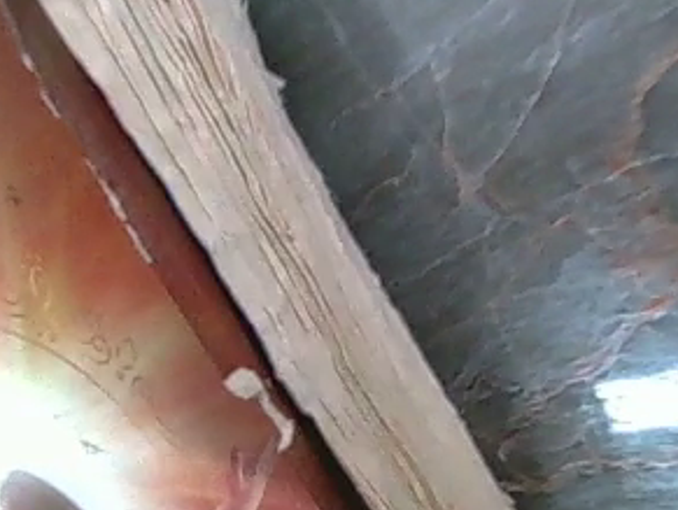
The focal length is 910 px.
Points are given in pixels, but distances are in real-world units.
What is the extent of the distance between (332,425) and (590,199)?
3.6 centimetres

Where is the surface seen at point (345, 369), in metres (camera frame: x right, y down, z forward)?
(0.001, 0.012, 0.097)

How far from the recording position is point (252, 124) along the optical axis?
0.093 meters

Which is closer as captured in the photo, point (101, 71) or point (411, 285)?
point (101, 71)

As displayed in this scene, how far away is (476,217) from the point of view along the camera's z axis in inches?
4.05

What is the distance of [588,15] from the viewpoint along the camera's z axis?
89 mm

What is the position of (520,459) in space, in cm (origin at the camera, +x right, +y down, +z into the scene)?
(2.3, 2.5, 11.1)

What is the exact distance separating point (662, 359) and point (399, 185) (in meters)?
0.036

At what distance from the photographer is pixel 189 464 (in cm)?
11.5

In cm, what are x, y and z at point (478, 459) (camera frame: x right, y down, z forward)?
(1.6, 2.4, 10.4)

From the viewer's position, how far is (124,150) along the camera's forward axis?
90 mm

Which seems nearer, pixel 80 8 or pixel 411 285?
pixel 80 8

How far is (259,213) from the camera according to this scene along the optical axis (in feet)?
0.305

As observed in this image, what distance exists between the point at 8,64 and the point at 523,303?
64 millimetres

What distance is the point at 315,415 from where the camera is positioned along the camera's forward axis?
97mm

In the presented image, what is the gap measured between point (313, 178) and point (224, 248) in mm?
14

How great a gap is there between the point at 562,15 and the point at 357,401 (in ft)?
0.149

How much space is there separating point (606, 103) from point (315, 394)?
0.043 m

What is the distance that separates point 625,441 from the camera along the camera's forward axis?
0.103 metres

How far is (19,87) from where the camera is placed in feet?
0.349
